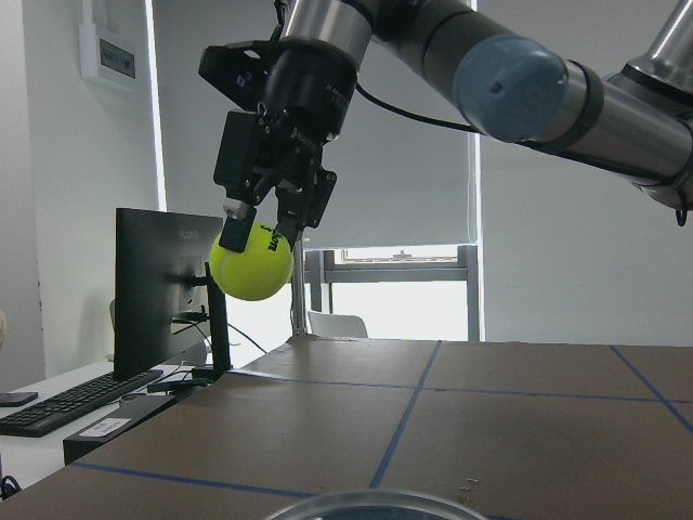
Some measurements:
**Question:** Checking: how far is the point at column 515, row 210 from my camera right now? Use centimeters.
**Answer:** 233.8 cm

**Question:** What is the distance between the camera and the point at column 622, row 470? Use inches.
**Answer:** 23.2 in

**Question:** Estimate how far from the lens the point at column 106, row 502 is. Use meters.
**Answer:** 0.554 m

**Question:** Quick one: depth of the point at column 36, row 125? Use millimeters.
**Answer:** 2036 mm

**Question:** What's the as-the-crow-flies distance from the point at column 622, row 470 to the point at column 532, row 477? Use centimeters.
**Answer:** 11.0 cm

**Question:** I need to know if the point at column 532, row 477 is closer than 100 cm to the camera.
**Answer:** yes

